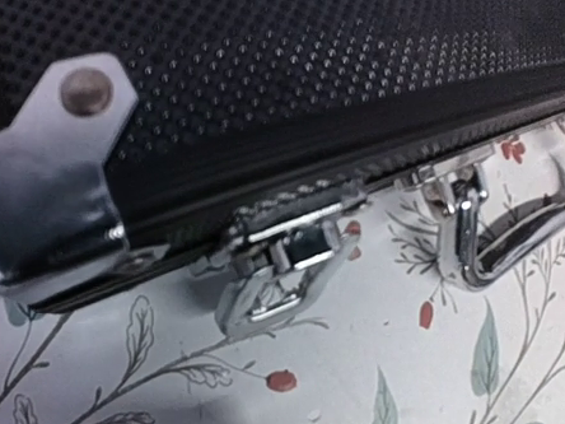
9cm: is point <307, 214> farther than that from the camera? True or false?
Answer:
false
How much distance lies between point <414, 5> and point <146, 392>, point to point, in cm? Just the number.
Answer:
9.8
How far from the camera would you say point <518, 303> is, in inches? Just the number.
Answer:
5.5
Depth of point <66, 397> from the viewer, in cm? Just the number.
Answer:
8.6
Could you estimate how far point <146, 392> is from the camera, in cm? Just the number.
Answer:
9.3
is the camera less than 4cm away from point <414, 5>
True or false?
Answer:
false
